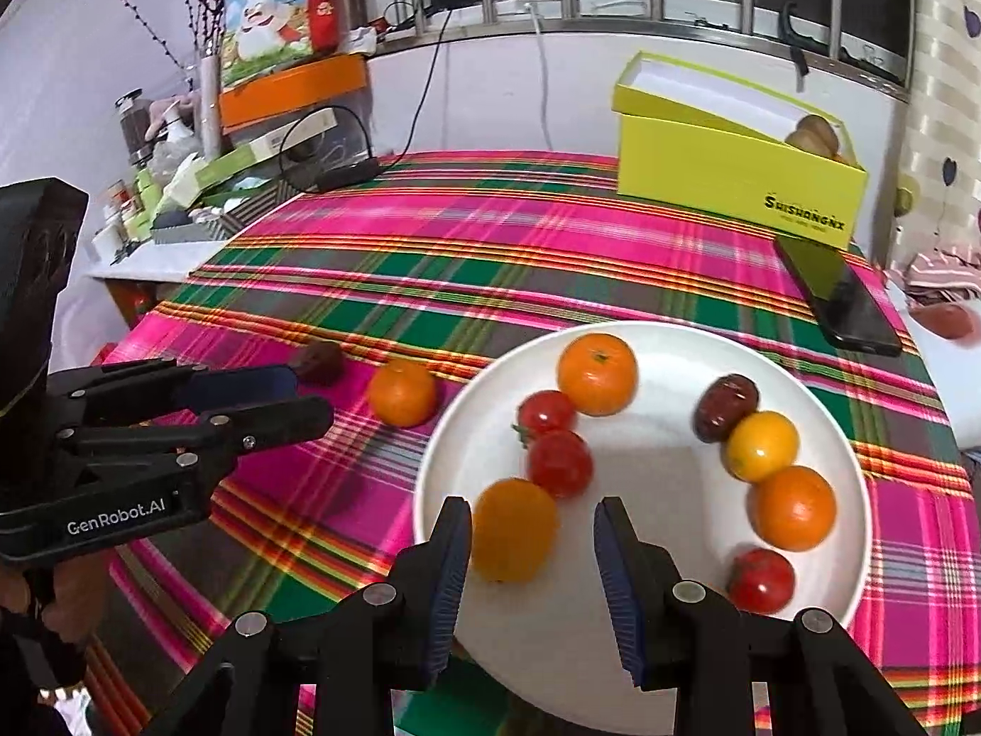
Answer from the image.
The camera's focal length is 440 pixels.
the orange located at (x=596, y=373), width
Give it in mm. ~38 millimeters.
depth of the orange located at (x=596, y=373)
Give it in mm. ~197 millimeters.
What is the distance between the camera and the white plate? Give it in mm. ~145 millimeters.
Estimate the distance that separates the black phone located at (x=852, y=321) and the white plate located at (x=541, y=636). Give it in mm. ~301 millimeters.
